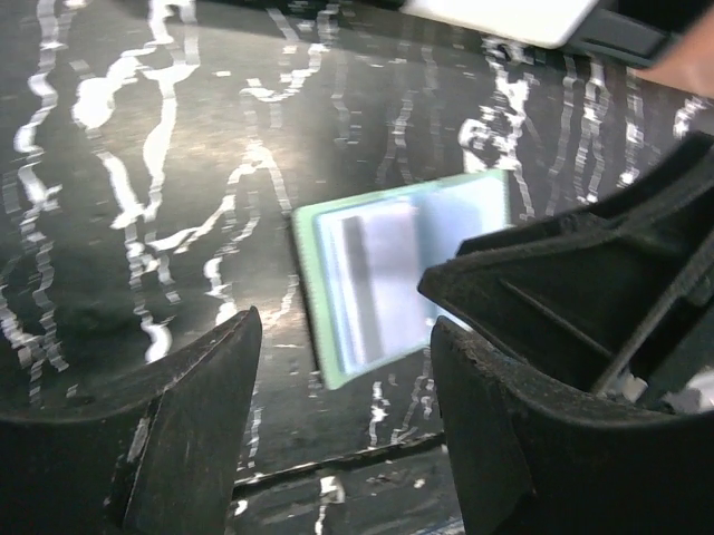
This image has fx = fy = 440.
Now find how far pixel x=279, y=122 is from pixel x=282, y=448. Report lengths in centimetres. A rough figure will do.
approx. 18 centimeters
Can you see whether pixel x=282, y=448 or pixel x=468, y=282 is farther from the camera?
pixel x=282, y=448
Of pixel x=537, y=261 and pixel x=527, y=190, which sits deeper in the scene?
pixel x=527, y=190
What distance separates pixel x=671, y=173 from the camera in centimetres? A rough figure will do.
approx. 18 centimeters
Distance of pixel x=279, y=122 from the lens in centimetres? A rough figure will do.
approx. 22 centimeters
